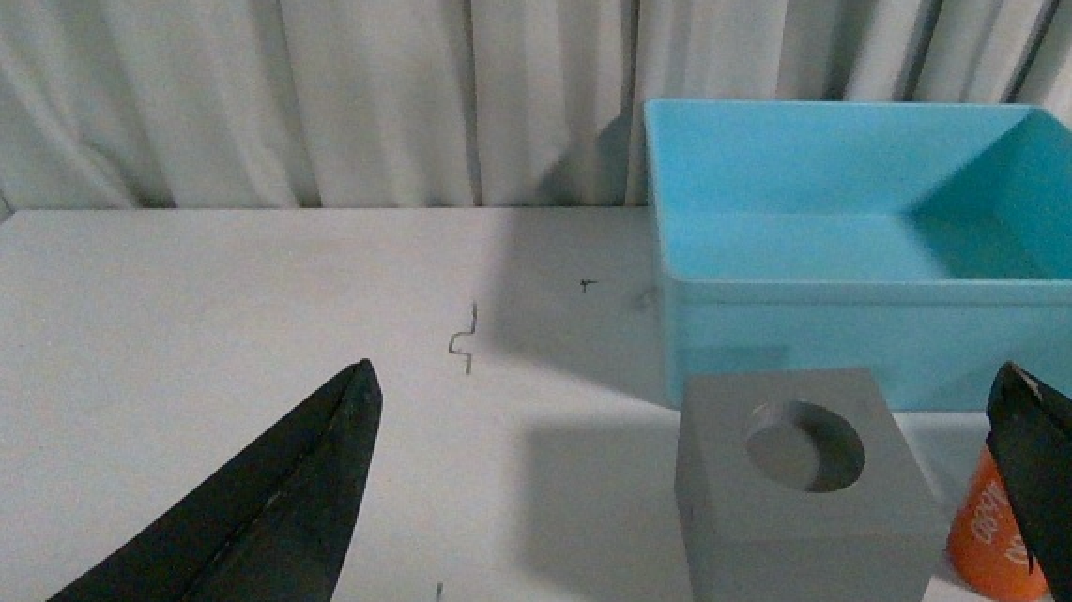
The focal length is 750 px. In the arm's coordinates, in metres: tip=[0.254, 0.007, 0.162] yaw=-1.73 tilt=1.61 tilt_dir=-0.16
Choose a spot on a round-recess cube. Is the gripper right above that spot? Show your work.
Round-recess cube: at (806, 512)
Where the gripper would land: below the image
Error right in the image ≈ 0.077 m
Error up in the image ≈ 0.120 m
Image right, in the arm's axes = (cos(yaw), sin(yaw)) = (cos(-1.73), sin(-1.73)) = (-0.159, -0.987)
Image up, in the arm's axes = (-sin(yaw), cos(yaw)) = (0.987, -0.159)
Move = error right × image right + error up × image up = 0.077 × (-0.159, -0.987) + 0.120 × (0.987, -0.159) = (0.106, -0.095) m
Target = tip + move = (0.254, 0.007) + (0.106, -0.095) = (0.360, -0.088) m
Length of the move = √(0.106² + (-0.095)²) = 0.142 m
Lined up (within 0.02 m)? 0.142 ≥ 0.02, so no
